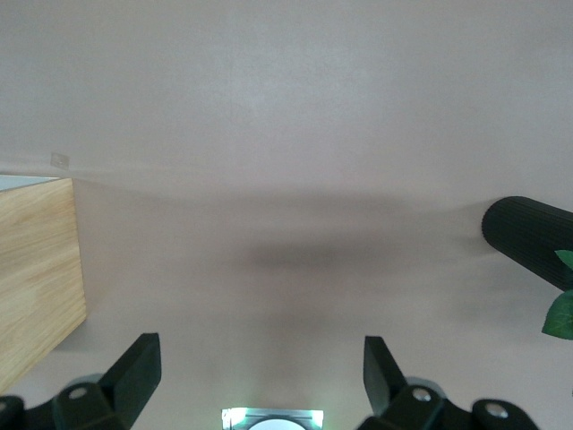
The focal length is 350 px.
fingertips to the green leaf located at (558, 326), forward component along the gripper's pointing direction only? 17.3cm along the approach axis.
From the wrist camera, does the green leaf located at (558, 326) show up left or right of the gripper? Pretty sure it's right.
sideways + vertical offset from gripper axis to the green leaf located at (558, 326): Shift 28.5cm right and 7.2cm down.
